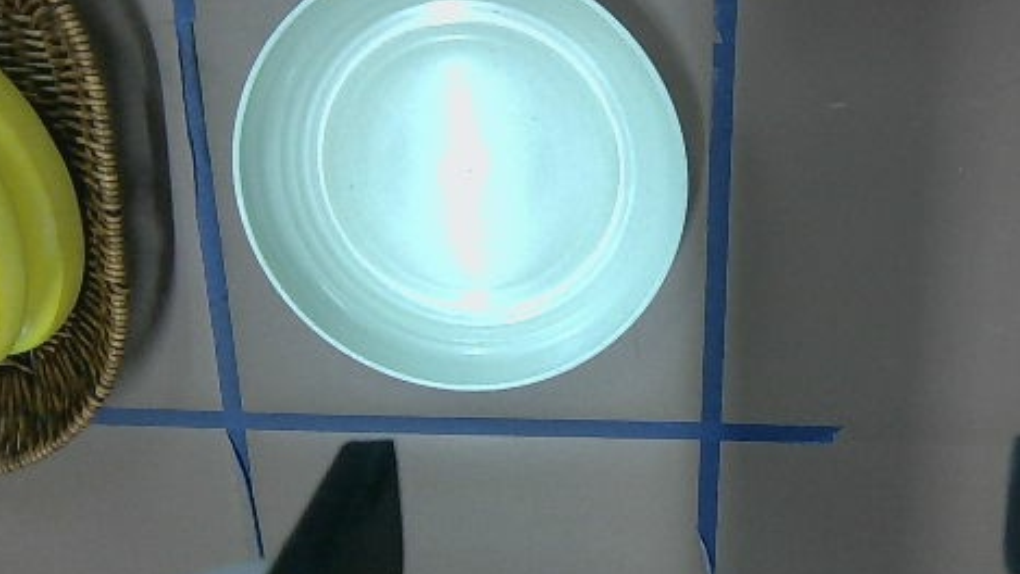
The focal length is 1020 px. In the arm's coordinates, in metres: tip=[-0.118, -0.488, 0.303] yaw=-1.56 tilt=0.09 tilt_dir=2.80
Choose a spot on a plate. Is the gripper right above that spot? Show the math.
Plate: pixel (464, 166)
Going straight down, the gripper lands at: (688, 109)
Gap right in the image ≈ -0.100 m
Gap up in the image ≈ -0.023 m
Image right, in the arm's axes = (cos(yaw), sin(yaw)) = (cos(-1.56), sin(-1.56)) = (0.011, -1.000)
Image up, in the arm's axes = (-sin(yaw), cos(yaw)) = (1.000, 0.011)
Move = gap right × image right + gap up × image up = -0.100 × (0.011, -1.000) + (-0.023) × (1.000, 0.011) = (-0.024, 0.100) m
Goal = tip + move = (-0.118, -0.488) + (-0.024, 0.100) = (-0.142, -0.388) m
Length of the move = √((-0.024)² + 0.100²) = 0.103 m
Lined up (within 0.02 m)? 0.103 ≥ 0.02, so no
